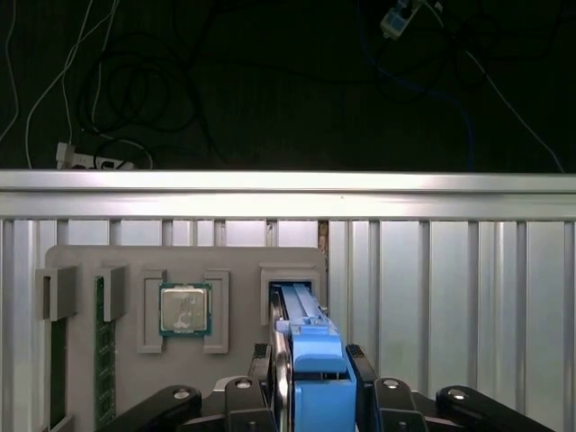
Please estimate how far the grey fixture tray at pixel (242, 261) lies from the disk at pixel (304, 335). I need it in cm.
approximately 13.9 cm
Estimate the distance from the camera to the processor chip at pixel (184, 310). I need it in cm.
approximately 25.0 cm
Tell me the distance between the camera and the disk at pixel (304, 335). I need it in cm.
approximately 13.2 cm
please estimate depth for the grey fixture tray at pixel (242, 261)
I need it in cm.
approximately 26.5 cm
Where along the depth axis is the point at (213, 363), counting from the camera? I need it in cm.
approximately 26.1 cm
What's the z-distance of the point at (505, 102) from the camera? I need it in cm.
approximately 112.8 cm
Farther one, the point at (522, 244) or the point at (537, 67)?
the point at (537, 67)
